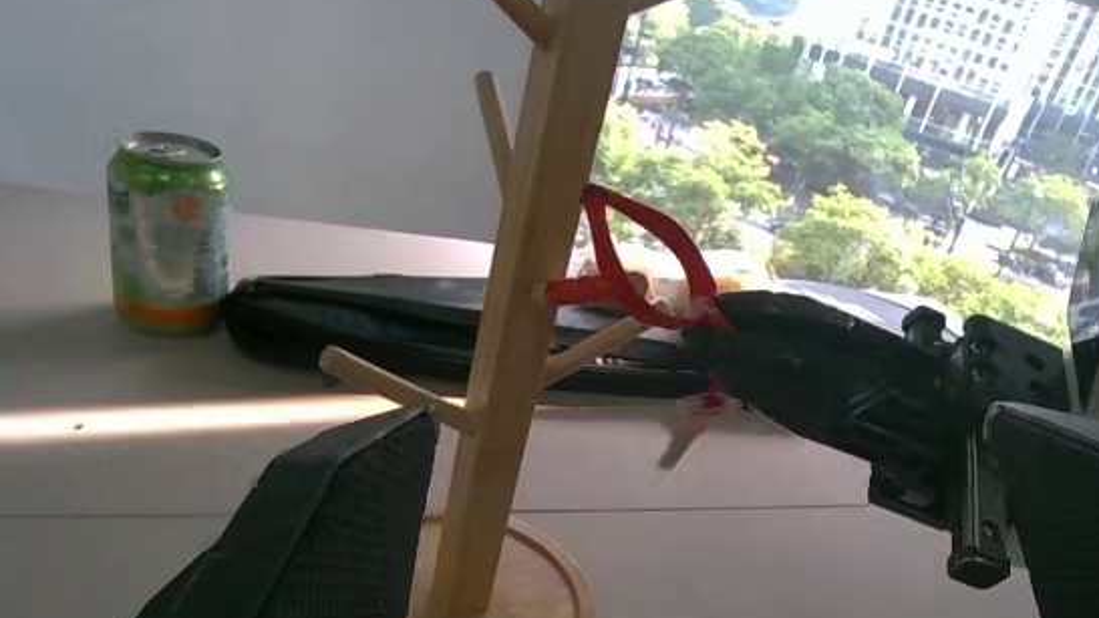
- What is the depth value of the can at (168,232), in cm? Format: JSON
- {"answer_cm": 44.3}
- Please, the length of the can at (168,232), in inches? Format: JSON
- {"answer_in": 4.6}
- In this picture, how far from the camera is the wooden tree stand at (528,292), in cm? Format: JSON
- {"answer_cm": 24.2}
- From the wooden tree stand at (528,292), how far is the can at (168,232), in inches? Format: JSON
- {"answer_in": 12.4}
